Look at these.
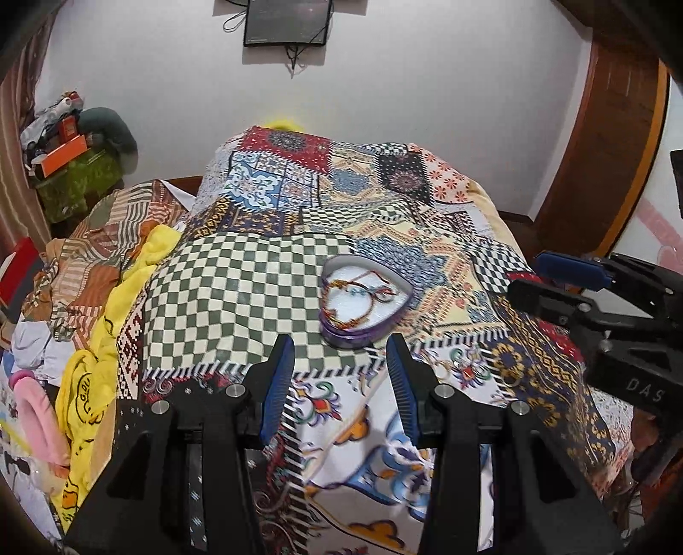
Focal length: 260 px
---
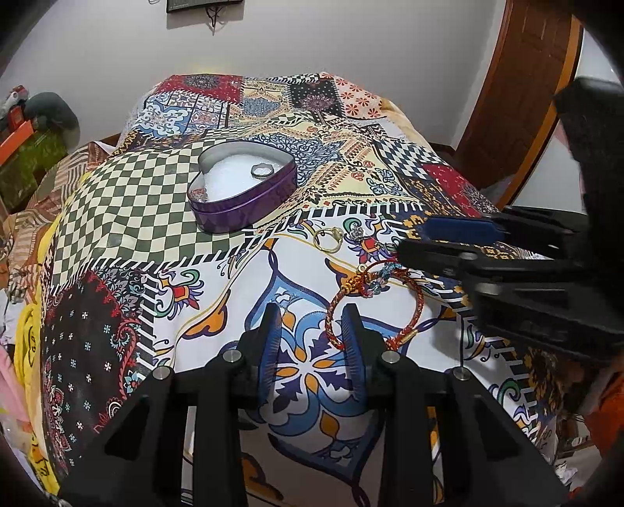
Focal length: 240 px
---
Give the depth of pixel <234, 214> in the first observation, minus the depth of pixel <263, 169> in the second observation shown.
0.197 m
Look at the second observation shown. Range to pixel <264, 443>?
0.072 m
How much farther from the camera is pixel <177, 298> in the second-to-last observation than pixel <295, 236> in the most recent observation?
0.087 m
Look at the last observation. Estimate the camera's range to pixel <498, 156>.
1.329 m
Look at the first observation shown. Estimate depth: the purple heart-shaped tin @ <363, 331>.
0.234 m
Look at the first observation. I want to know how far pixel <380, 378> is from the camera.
0.214 m
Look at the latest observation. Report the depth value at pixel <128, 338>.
0.112 m
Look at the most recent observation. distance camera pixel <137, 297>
0.135 m
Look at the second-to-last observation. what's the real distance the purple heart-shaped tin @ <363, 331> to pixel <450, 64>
1.569 m
